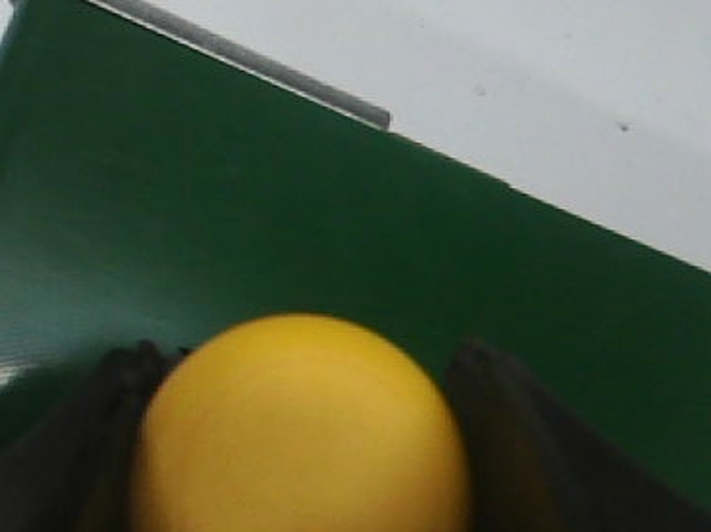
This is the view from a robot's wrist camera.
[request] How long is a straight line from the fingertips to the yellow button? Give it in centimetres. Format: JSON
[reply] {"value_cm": 1.3}
